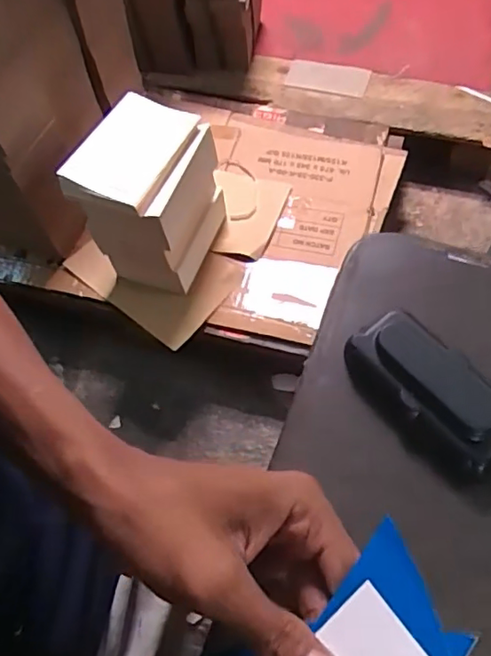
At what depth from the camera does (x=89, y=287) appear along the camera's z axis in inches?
46.53

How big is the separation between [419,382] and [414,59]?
1605mm

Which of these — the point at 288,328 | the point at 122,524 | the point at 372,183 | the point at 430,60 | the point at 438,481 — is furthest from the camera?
the point at 430,60

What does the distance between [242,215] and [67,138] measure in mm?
386

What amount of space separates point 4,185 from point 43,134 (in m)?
0.13

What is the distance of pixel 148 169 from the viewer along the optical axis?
968mm

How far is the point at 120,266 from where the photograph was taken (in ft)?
3.82

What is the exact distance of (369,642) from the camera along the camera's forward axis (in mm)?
212

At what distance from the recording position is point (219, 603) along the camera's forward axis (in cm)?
20.7

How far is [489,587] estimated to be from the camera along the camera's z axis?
0.28 meters

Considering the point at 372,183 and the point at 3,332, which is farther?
the point at 372,183

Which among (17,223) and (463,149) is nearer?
(17,223)

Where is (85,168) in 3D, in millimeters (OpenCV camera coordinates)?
(-269, -271, 959)

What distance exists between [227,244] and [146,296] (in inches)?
8.12

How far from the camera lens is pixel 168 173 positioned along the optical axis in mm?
973

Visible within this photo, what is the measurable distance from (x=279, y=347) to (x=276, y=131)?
607mm

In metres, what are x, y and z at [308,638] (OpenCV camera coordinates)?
(0.025, 0.119, 0.217)

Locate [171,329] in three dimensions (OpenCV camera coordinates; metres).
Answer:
(-0.148, 0.002, 1.150)

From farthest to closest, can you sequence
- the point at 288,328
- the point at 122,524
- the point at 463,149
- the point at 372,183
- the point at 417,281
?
the point at 463,149 → the point at 372,183 → the point at 288,328 → the point at 417,281 → the point at 122,524

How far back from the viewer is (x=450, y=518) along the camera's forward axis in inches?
11.75

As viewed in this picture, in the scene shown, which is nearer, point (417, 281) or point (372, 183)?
point (417, 281)

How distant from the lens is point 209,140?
40.73 inches

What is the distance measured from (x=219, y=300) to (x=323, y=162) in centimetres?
43.0
